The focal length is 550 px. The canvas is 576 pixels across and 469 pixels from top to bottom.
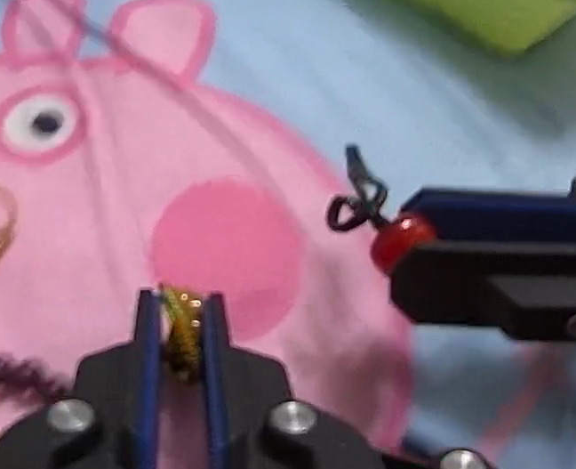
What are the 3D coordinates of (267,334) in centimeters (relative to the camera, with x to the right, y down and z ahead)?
(-0.5, 2.5, 13.5)

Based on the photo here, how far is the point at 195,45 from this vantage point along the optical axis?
19.0cm

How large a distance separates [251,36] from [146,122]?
0.061m

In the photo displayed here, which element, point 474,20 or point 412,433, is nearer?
point 412,433

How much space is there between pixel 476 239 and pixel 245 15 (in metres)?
0.140

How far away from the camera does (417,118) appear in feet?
0.629

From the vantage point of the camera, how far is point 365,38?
8.39 inches

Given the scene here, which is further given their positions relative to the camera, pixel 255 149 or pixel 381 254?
pixel 255 149

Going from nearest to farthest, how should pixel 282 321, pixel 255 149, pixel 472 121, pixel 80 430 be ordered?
1. pixel 80 430
2. pixel 282 321
3. pixel 255 149
4. pixel 472 121

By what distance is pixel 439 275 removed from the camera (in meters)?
0.109

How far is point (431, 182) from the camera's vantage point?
0.575 ft

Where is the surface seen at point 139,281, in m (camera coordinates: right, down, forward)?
(-0.037, 0.012, 0.135)

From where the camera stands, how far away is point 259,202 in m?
0.157

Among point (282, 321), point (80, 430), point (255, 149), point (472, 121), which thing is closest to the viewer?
point (80, 430)

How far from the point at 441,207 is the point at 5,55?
0.155 meters

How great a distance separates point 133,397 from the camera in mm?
84

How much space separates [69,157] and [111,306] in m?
0.050

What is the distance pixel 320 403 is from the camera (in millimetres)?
128

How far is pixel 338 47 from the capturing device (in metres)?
0.206

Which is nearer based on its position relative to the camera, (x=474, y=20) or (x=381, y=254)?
(x=381, y=254)

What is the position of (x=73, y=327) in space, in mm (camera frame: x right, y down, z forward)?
(-51, 23, 125)

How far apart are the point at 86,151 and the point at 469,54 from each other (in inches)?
6.59

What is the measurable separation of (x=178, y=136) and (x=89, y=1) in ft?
0.273
